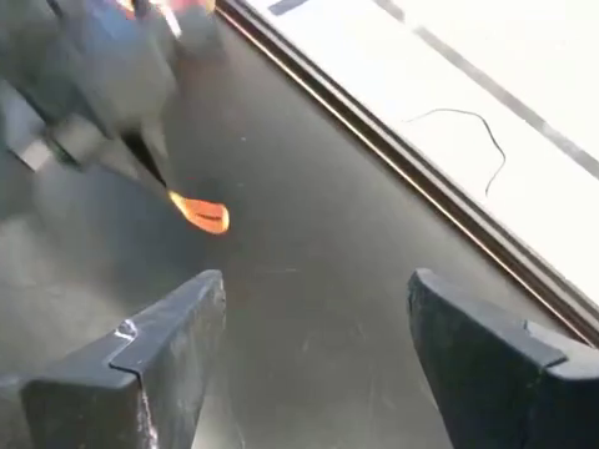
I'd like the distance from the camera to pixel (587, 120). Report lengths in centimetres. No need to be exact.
About 156 centimetres.
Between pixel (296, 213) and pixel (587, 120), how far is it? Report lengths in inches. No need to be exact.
About 65 inches.
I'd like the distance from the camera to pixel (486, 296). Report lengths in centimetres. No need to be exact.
About 35 centimetres.
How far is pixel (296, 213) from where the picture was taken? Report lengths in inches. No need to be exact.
About 14 inches.
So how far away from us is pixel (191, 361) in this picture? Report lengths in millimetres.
About 78 millimetres.
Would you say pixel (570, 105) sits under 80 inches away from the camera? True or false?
True.
